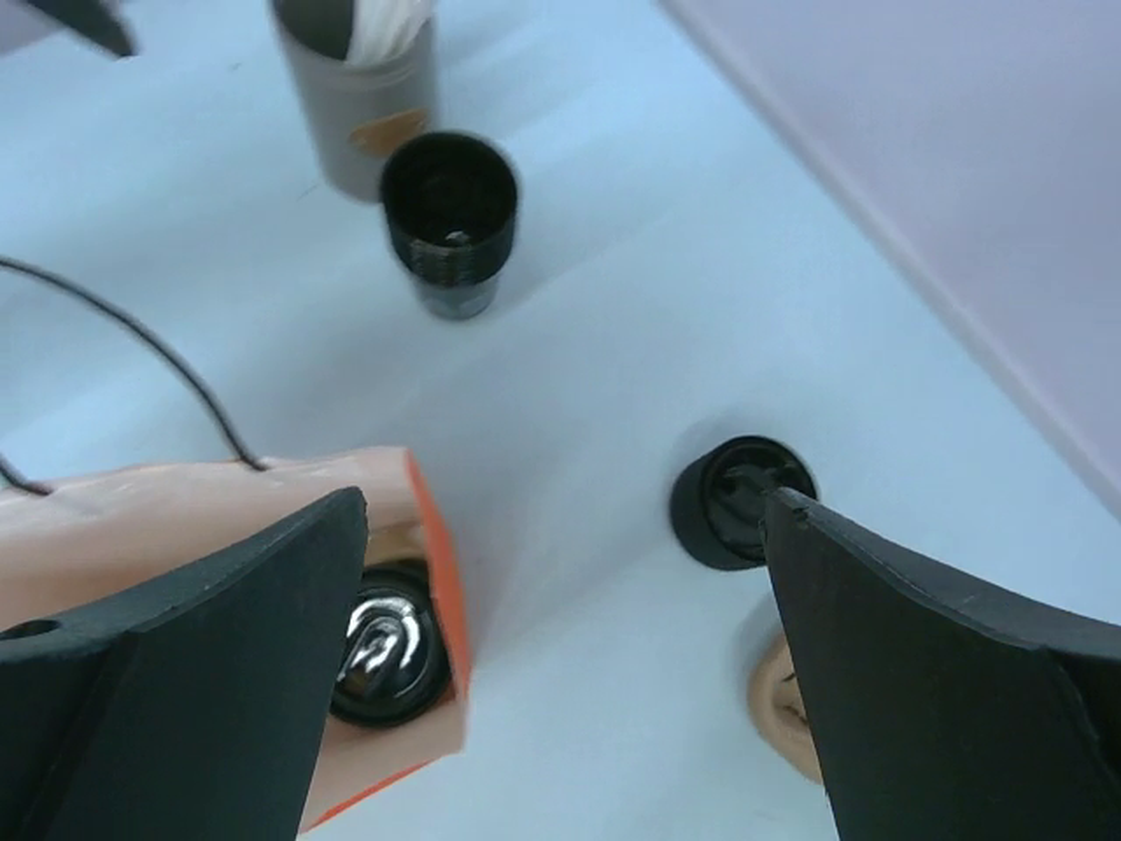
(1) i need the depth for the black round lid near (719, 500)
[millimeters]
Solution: approximately 479 mm
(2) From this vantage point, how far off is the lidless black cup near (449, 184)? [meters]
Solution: approximately 0.481 m
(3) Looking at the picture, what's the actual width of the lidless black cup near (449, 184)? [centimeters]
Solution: approximately 8.7 cm
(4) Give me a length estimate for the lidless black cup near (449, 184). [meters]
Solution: approximately 0.136 m
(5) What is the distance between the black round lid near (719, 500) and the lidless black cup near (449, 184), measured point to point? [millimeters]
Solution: approximately 291 mm
